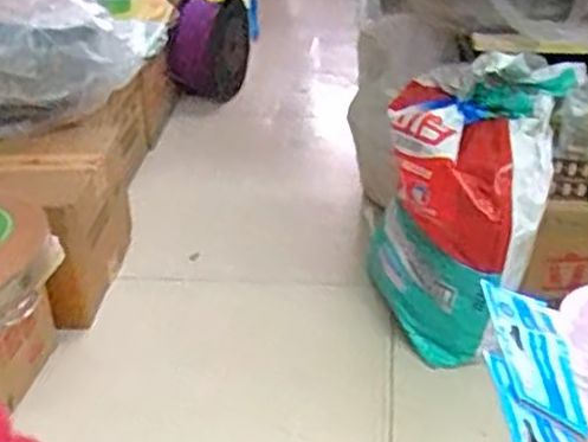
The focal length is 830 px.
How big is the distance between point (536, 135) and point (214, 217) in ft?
3.25

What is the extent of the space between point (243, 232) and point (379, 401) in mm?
753

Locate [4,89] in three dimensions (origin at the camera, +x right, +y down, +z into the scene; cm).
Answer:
(-50.4, -23.1, 151.6)

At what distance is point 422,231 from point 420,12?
379mm

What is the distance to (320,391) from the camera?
140.4 centimetres

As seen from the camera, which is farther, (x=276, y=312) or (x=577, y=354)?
(x=276, y=312)

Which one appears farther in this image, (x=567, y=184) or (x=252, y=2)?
(x=252, y=2)

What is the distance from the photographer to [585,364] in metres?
0.51

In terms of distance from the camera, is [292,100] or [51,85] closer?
[51,85]

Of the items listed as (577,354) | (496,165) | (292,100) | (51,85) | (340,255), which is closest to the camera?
(577,354)

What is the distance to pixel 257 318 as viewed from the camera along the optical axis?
1582mm

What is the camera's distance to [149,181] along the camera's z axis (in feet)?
7.03

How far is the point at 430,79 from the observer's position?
59.01 inches

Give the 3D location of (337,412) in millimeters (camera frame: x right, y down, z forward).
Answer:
(72, 312, 1360)

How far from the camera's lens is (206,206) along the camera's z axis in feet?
6.91

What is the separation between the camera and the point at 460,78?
56.85 inches

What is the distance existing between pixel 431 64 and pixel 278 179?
719 mm

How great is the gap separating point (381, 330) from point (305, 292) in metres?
0.19

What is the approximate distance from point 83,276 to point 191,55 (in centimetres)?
113.3

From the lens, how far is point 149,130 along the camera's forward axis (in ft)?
7.08

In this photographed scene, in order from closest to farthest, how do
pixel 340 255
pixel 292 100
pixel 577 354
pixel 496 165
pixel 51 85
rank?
pixel 577 354
pixel 496 165
pixel 51 85
pixel 340 255
pixel 292 100

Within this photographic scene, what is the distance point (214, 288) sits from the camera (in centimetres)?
165.4

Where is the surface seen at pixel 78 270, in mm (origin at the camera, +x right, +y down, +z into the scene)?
(-360, 83, 1454)
